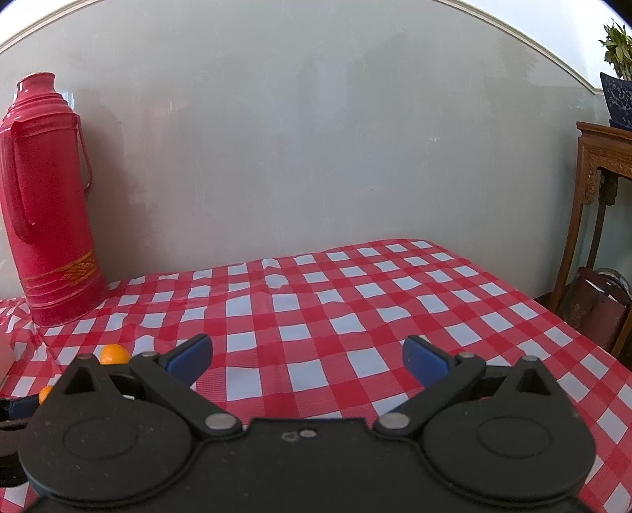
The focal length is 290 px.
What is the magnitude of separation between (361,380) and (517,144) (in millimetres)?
712

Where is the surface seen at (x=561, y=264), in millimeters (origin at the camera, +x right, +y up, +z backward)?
(740, 12, -625)

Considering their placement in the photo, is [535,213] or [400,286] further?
[535,213]

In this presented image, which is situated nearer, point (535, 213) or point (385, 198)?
point (385, 198)

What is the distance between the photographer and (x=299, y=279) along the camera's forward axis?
421 mm

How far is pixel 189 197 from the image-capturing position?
451 mm

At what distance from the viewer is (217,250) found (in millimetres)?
494

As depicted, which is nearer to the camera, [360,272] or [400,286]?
[400,286]

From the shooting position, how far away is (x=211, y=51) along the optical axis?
0.37m

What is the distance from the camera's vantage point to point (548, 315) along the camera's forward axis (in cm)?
28.6

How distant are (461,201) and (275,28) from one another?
1.680 feet

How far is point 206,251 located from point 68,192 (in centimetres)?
25.9

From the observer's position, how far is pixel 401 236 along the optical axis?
0.57m

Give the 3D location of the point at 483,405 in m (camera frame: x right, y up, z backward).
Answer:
(0.043, -0.034, -0.058)

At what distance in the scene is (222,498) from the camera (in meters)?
0.04

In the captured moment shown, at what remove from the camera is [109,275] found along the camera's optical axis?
17.87 inches

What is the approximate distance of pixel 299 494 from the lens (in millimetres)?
39

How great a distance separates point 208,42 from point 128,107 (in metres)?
0.17

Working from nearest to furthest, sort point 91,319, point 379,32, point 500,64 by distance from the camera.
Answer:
point 91,319 → point 379,32 → point 500,64

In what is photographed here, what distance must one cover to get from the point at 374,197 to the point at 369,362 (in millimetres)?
353

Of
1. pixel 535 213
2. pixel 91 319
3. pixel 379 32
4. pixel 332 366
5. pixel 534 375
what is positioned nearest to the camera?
pixel 534 375

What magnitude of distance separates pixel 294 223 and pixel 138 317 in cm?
29.9

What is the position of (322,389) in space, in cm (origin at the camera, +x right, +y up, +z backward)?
(1.1, -10.2, -23.4)
